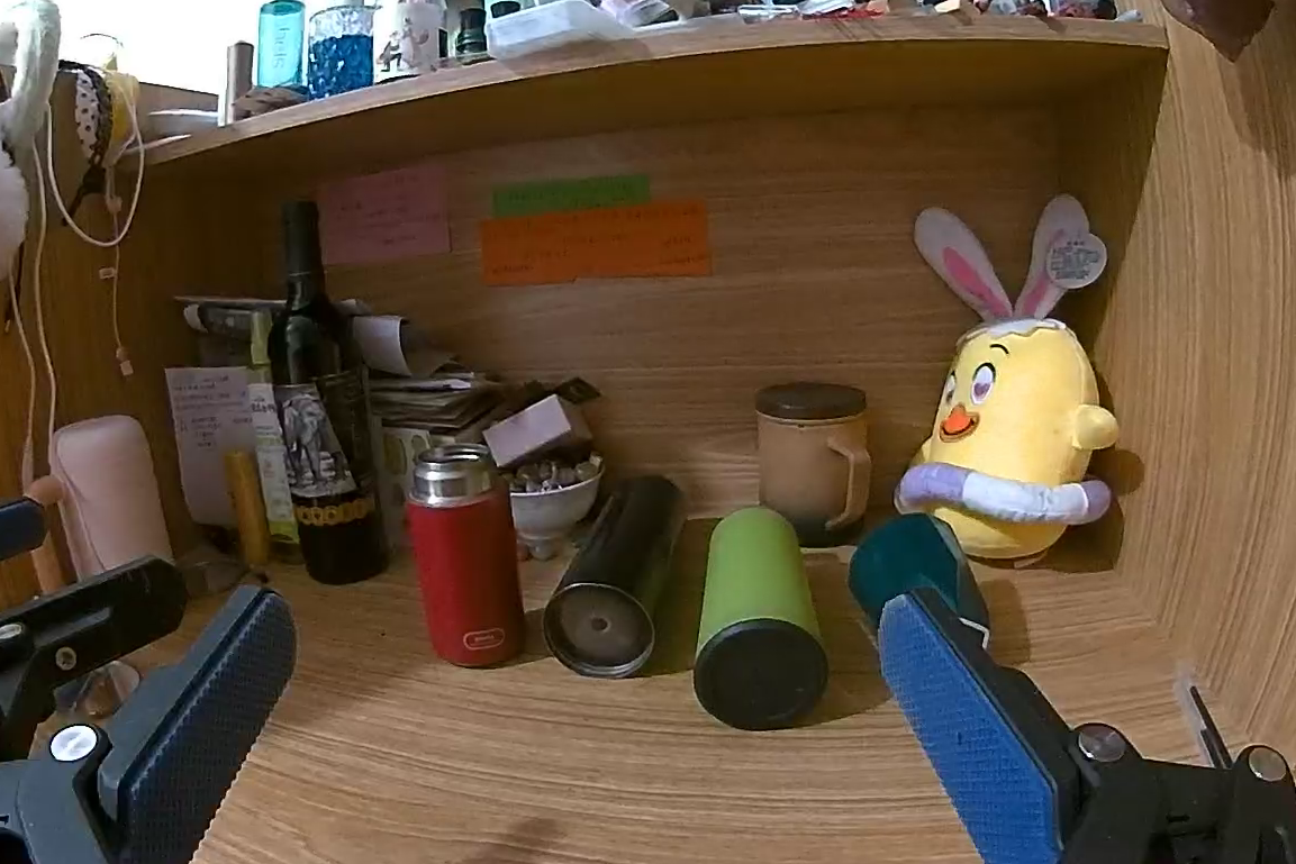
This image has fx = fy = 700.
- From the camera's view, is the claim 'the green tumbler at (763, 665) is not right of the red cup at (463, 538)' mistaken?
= yes
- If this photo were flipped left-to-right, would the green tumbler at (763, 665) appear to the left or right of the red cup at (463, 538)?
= left
